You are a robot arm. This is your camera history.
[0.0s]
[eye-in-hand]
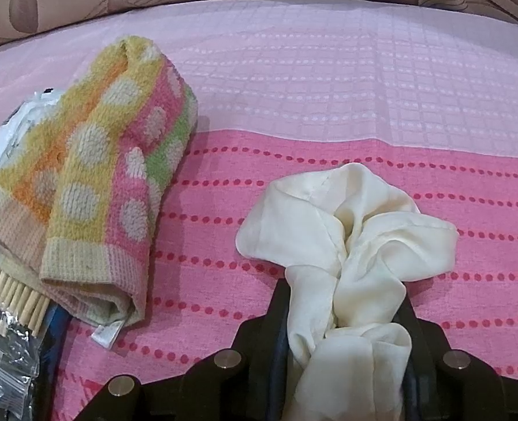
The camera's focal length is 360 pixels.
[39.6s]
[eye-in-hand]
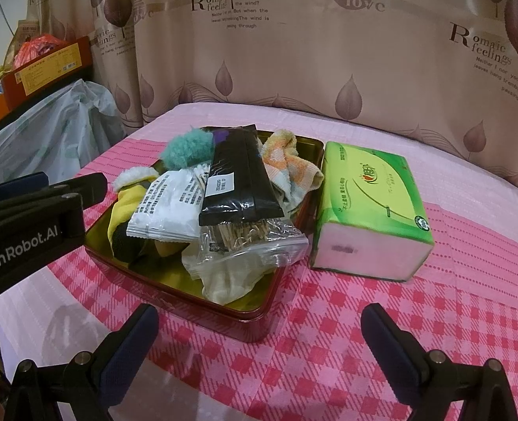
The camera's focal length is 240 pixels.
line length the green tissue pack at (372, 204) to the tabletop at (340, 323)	9.5 centimetres
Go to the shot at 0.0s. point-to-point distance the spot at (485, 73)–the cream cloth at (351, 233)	19.3 centimetres
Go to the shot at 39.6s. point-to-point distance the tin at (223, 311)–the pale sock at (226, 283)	3.9 centimetres
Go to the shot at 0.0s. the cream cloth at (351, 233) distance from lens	10.2 centimetres
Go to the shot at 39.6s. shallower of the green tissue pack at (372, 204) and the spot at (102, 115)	The green tissue pack at (372, 204)
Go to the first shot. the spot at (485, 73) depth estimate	20.0 centimetres
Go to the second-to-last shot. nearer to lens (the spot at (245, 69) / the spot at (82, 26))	The spot at (245, 69)
